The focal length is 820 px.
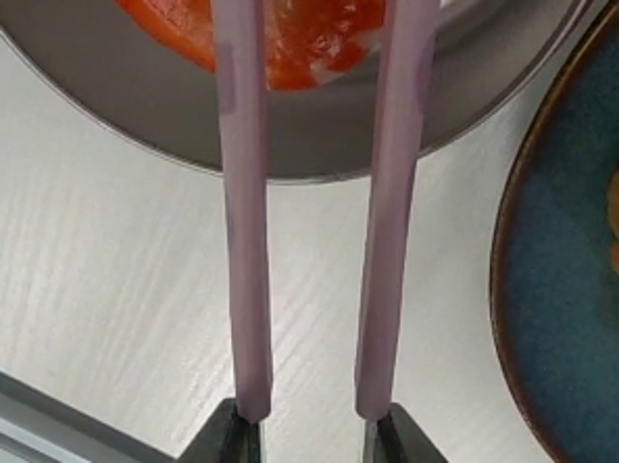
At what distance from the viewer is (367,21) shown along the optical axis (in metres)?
0.12

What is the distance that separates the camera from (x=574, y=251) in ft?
0.60

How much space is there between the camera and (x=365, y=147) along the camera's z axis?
0.15 meters

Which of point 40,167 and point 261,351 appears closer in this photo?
point 261,351

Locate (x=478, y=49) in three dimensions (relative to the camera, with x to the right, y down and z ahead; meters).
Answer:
(0.032, -0.034, 0.156)

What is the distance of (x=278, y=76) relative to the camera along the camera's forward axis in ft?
0.42

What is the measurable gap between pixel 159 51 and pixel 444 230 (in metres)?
0.09

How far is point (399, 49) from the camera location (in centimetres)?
10.2

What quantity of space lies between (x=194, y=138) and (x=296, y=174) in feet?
0.07

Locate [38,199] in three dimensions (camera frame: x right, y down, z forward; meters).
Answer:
(-0.078, -0.009, 0.239)

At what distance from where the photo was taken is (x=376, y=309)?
0.12 meters

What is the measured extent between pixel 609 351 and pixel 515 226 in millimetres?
50

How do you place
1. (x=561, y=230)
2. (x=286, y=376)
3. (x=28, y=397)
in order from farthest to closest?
(x=28, y=397) > (x=286, y=376) > (x=561, y=230)

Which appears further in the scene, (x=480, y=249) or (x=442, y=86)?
(x=480, y=249)

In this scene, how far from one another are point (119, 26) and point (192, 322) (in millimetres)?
111

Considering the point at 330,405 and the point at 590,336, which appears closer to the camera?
the point at 590,336

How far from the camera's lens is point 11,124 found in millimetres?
226

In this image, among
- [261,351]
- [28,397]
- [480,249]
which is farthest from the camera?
[28,397]

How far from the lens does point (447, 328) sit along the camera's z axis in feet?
0.76

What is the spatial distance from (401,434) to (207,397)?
165 millimetres

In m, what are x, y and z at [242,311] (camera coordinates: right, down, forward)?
(-0.011, 0.013, 0.130)

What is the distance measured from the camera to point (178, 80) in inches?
6.62

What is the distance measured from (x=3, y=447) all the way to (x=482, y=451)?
189mm
